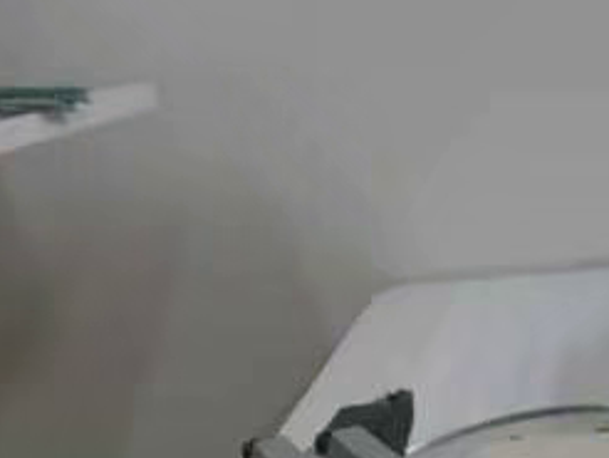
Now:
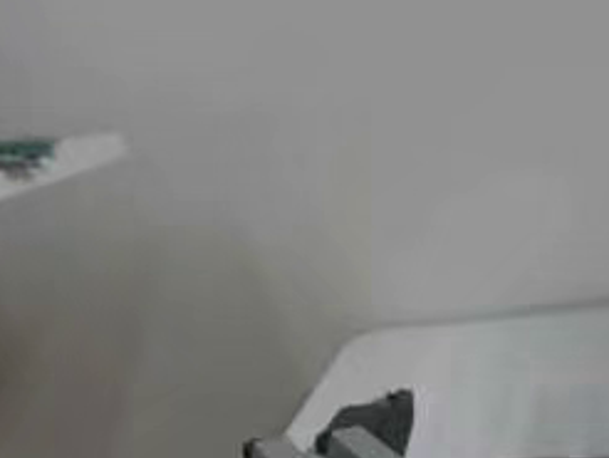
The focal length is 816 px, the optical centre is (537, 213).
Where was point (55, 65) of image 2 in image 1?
[86, 18]
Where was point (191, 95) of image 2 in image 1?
[220, 49]
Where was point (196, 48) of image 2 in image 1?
[225, 2]
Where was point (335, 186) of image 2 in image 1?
[362, 142]
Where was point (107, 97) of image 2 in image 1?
[137, 51]
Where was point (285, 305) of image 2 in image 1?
[312, 261]
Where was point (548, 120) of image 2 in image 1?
[576, 76]
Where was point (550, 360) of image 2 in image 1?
[577, 315]
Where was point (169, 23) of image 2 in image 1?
out of view
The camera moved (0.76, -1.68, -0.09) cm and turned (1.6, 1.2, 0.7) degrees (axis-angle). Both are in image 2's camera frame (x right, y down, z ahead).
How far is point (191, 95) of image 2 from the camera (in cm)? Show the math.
Match in image 1: (220, 49)
Lens distortion: small
Corrected for the turn = (220, 49) rotated by (-1.6, -1.2, -0.7) degrees = (200, 75)
Disparity in y = 75 − 95 = -20 px
Pixels from centre = 75 − 213 = -138 px
Depth = (focal length × move down − pixels from centre × move ahead) ÷ disparity = (816 × (-1.68) − (-138) × (-0.09)) ÷ (-20) = (-1370.88 − 12.42) ÷ (-20) = -1383.3 ÷ (-20) = 69.2 cm
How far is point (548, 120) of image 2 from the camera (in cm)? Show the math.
Match in image 1: (576, 76)
Lens distortion: small
Corrected for the turn = (576, 76) rotated by (-1.6, -1.2, -0.7) degrees = (557, 99)
Disparity in y = 99 − 120 = -21 px
Pixels from centre = 99 − 213 = -114 px
Depth = (focal length × move down − pixels from centre × move ahead) ÷ disparity = (816 × (-1.68) − (-114) × (-0.09)) ÷ (-21) = (-1370.88 − 10.26) ÷ (-21) = -1381.14 ÷ (-21) = 65.8 cm
